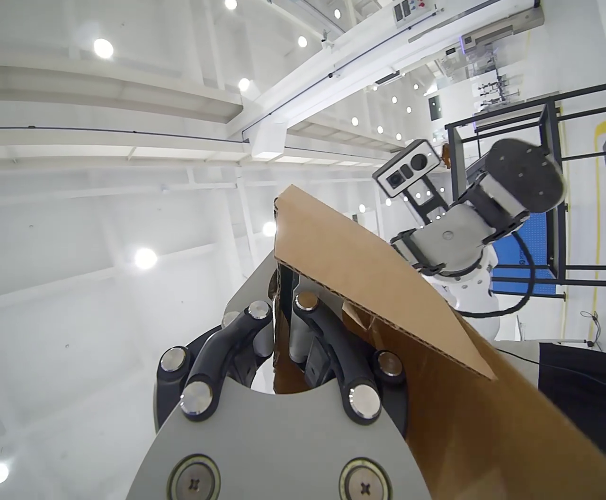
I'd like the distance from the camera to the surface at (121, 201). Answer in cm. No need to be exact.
Around 290 centimeters.
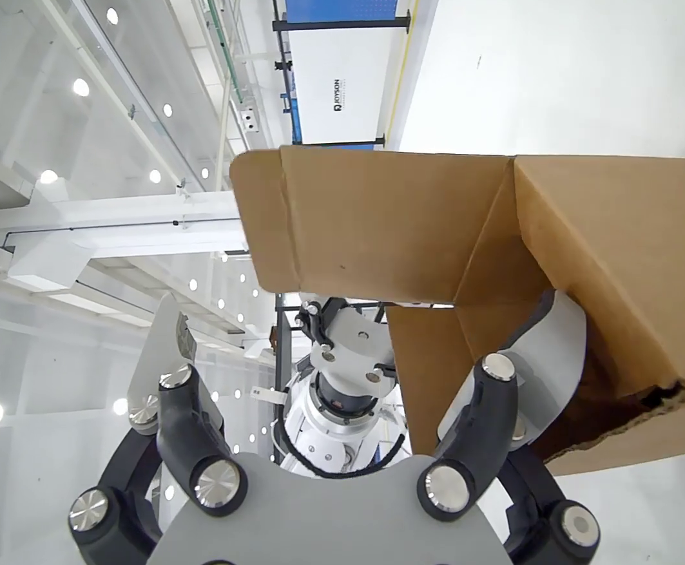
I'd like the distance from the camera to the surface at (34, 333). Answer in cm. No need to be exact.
Around 326 centimeters.
